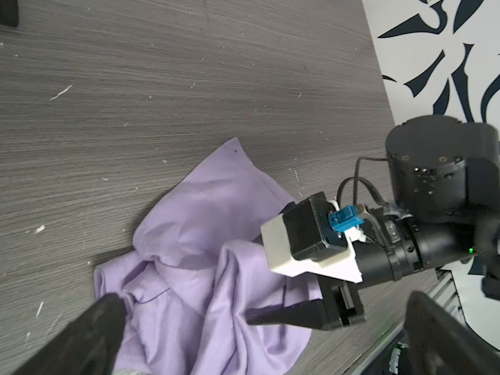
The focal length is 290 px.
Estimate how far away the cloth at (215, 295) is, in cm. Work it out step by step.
True size: about 19.3 cm
Opposite edges: (144, 219), (286, 371)
Size in the image = sqrt((286 - 144)^2 + (371 - 219)^2) = 208 px
Depth = focal length * true size / size in the image = 290 * 19.3 / 208 = 26.9 cm
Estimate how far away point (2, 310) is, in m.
0.215
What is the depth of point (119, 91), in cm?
30.7
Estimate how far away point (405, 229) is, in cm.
24.1
